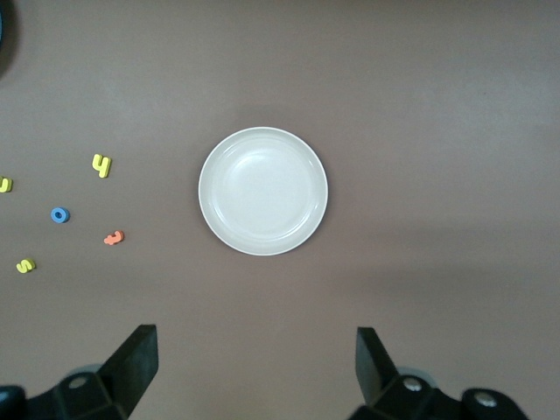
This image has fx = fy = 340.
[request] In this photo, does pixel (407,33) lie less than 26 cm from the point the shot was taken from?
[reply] No
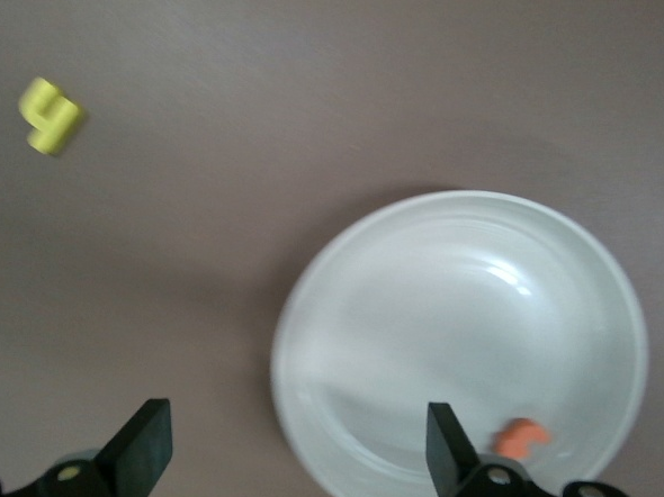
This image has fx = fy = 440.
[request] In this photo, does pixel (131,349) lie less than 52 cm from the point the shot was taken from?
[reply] Yes
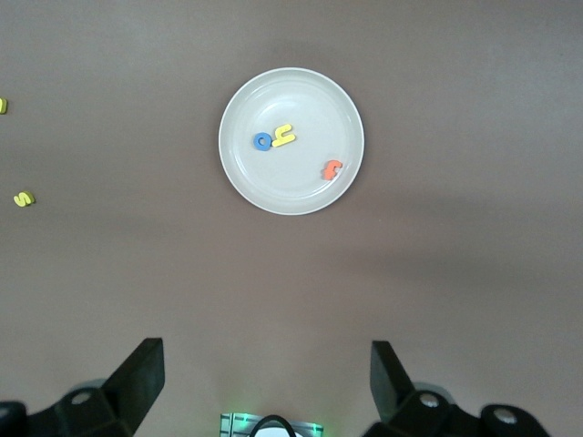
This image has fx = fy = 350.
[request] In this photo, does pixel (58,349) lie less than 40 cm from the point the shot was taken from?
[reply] No
